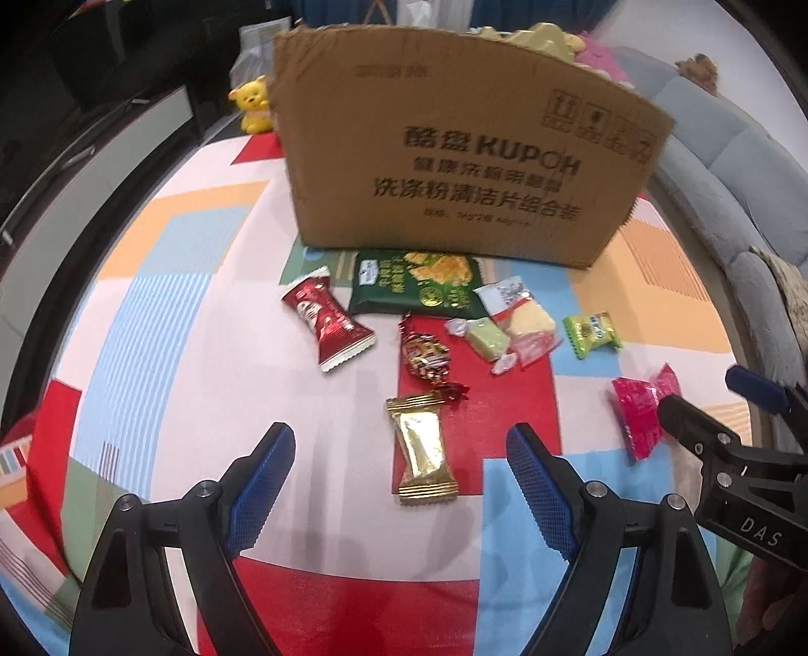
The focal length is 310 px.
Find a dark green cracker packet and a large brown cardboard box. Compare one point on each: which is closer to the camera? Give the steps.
Dark green cracker packet: at (391, 281), depth ≈ 18.8 cm
Large brown cardboard box: at (430, 140), depth ≈ 13.4 cm
Depths: 13.4 < 18.8
Closer: large brown cardboard box
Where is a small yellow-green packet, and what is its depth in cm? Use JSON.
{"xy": [587, 333], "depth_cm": 18.2}
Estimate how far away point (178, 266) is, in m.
0.20
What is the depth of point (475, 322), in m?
0.18
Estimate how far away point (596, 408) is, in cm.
16.6
